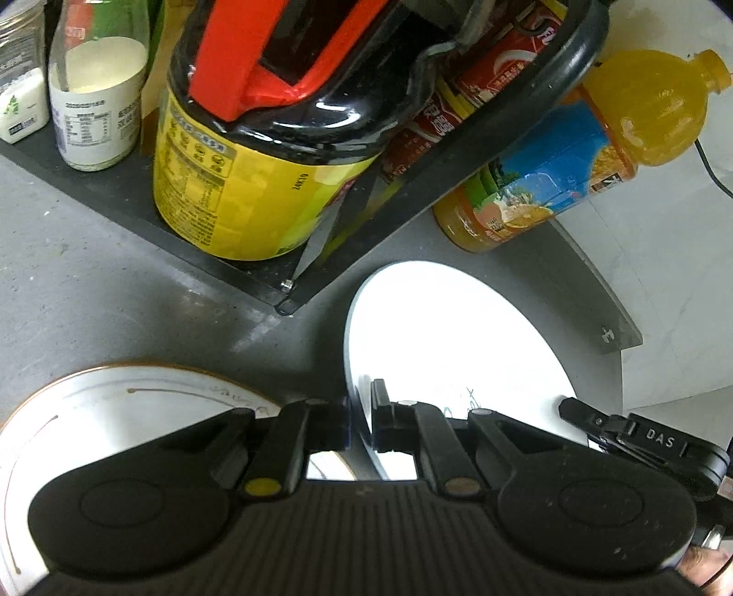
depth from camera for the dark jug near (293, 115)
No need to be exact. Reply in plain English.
Approximately 9 centimetres.

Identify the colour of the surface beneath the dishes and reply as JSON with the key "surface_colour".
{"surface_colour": "grey"}

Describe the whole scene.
A black gripper reaches in from the bottom of the view, over a grey surface with two white dishes. Above them, a black rack holds several containers, including a large dark one with a yellow label and a red handle. A bottle of orange liquid lies tilted at the upper right, near a pale wall.

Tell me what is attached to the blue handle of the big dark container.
The handle on the big dark container is red, not blue, and it is attached to the container's dark body, which has a yellow label.

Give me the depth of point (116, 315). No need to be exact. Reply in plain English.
Roughly 14 centimetres from the viewpoint.

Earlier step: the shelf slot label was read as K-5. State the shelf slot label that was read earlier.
The shelf slot label read earlier was K-5.

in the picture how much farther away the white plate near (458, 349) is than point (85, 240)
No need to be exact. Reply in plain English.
Something like 8 centimetres.

